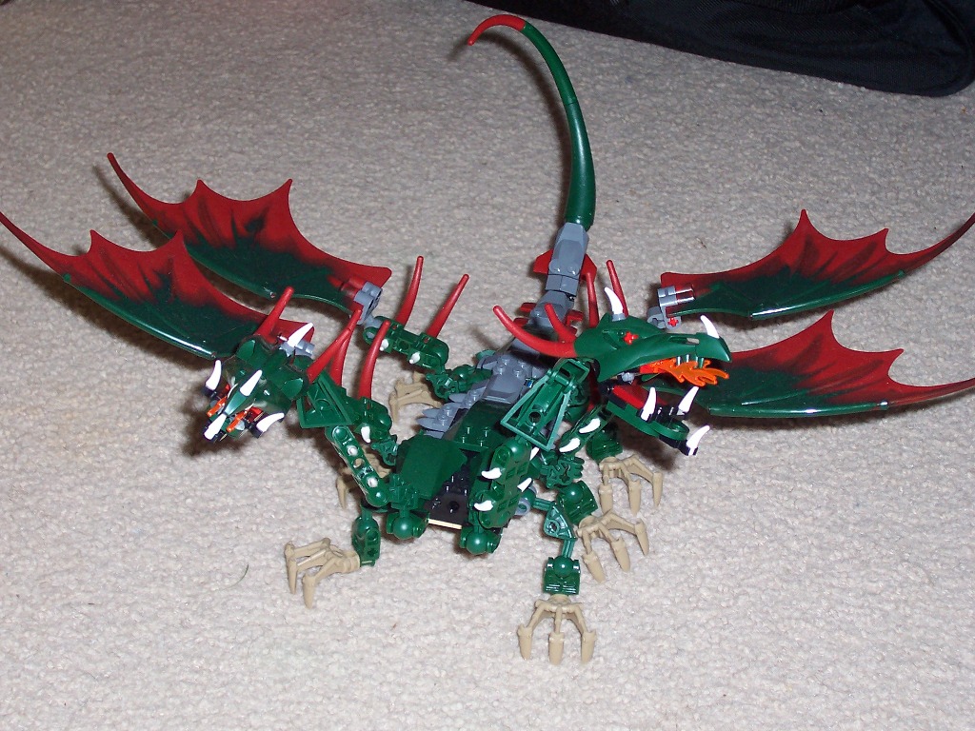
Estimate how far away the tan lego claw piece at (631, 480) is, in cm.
95.3
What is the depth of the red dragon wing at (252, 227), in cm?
94.3
